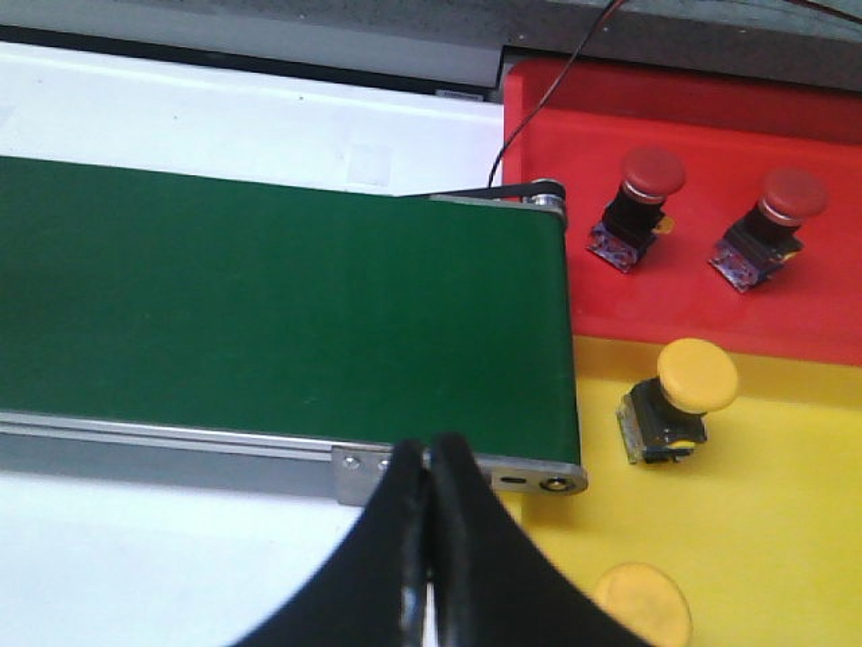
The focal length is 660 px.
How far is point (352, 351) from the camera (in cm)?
31.5
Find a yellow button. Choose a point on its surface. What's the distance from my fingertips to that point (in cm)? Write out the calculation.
Where the fingertips would meet: pixel (443, 490), depth ≈ 11.7 cm
Yellow button: pixel (680, 399), depth ≈ 30.6 cm
Forward = object depth − fingertip depth = 30.6 − 11.7 = 18.9 cm
Right of the fingertips ≈ 11.3 cm
Down from the fingertips ≈ 1.0 cm
Straight-line distance = √(forward² + right² + down²) = √(18.9² + 11.3² + 1.0²) = 22.0 cm
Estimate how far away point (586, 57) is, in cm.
49.6
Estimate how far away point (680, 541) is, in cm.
34.1
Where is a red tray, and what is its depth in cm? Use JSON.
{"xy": [701, 289], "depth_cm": 43.6}
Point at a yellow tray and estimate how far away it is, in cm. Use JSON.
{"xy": [768, 541], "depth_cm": 34.3}
